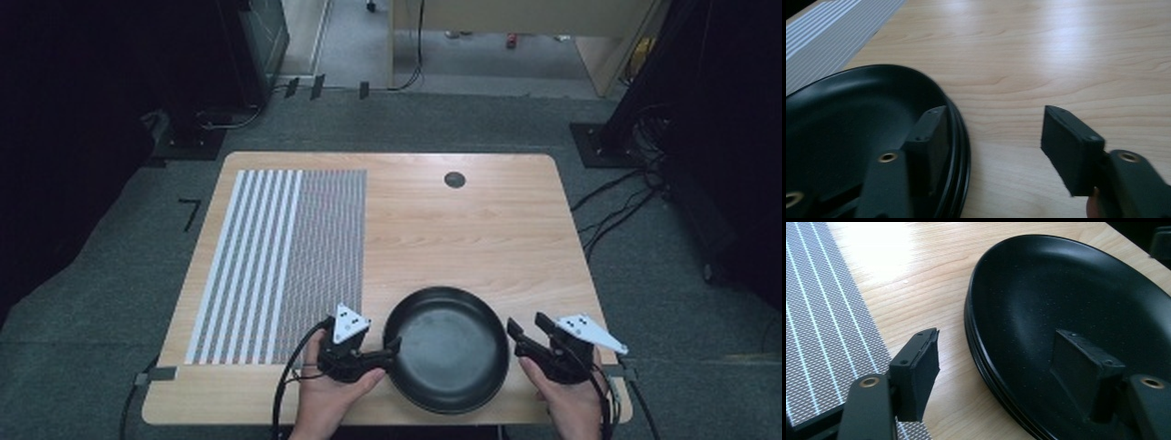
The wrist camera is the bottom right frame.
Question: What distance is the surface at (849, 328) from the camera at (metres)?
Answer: 0.154 m.

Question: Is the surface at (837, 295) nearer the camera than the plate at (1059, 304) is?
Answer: Yes.

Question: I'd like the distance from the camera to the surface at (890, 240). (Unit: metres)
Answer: 0.219 m.

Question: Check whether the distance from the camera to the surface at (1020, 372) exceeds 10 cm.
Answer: Yes.

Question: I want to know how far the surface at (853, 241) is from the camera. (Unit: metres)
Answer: 0.205 m.

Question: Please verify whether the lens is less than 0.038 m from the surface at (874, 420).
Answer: No.

